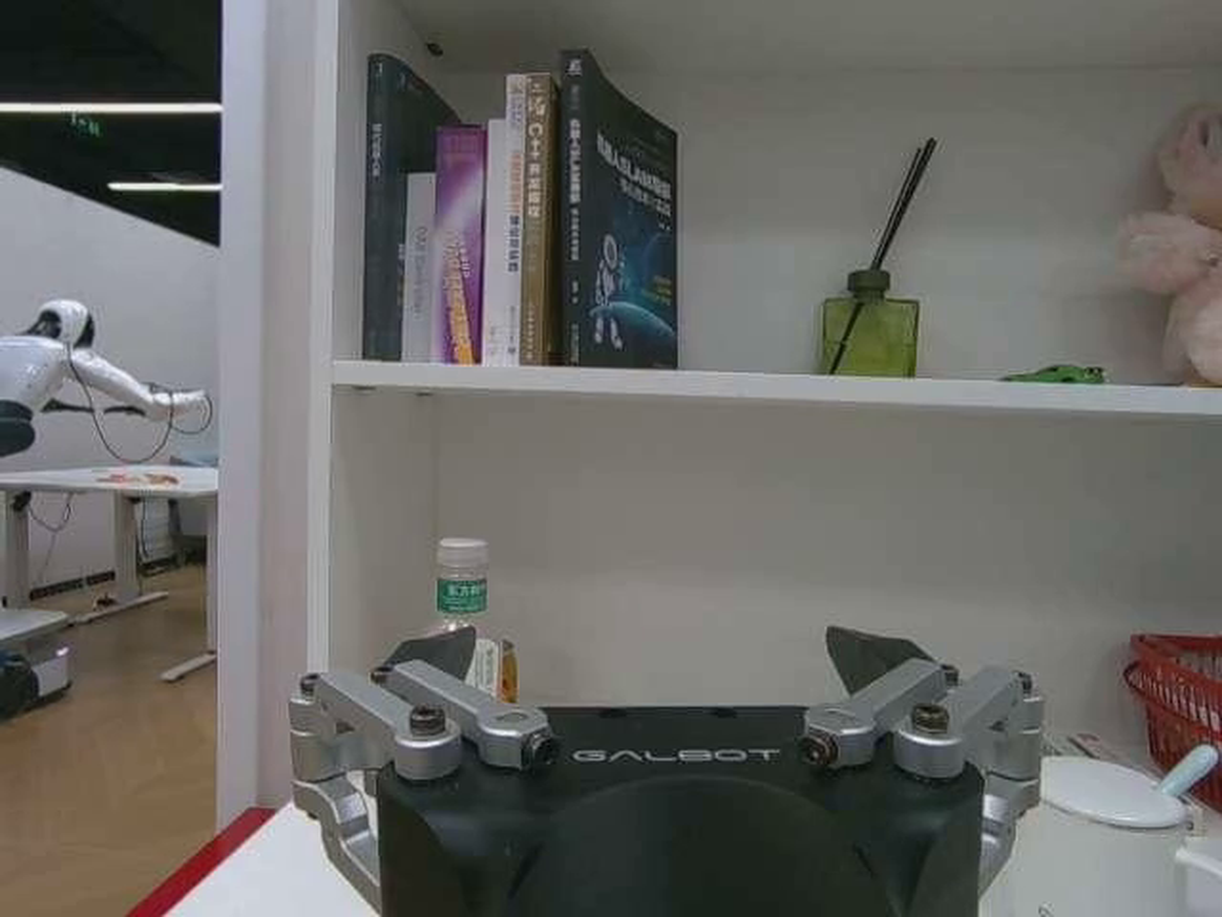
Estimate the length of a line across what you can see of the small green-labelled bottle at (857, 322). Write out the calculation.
Physical size ~ 9.0 cm
Edge pixels: (821, 321), (916, 324)
Size in the image = sqrt((916 - 821)**2 + (324 - 321)**2) = 95 px
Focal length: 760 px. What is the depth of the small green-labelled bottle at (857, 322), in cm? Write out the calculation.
Distance = focal length * physical size / size in the image = 760 * 9.0 / 95 = 72.0 cm
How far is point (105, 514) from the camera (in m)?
4.425
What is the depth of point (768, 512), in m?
0.786
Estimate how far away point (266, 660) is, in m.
0.872
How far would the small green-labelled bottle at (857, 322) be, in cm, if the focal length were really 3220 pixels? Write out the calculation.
Distance = focal length * physical size / size in the image = 3220 * 9.0 / 95 = 305.1 cm
